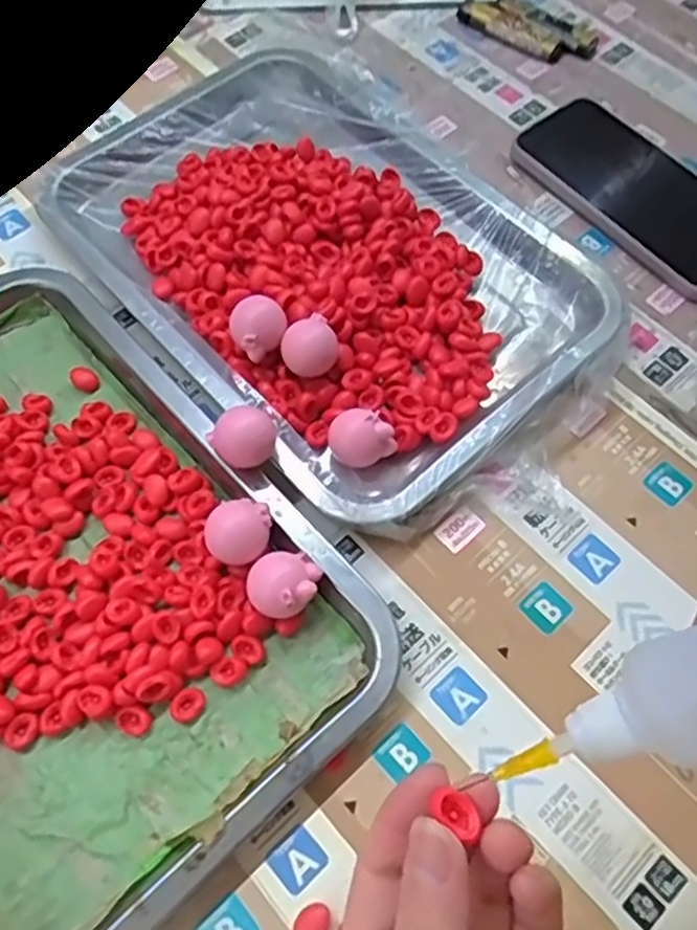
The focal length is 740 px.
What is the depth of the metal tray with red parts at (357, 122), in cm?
41.7
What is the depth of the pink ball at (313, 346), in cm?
38.3
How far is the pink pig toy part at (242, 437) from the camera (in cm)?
35.3
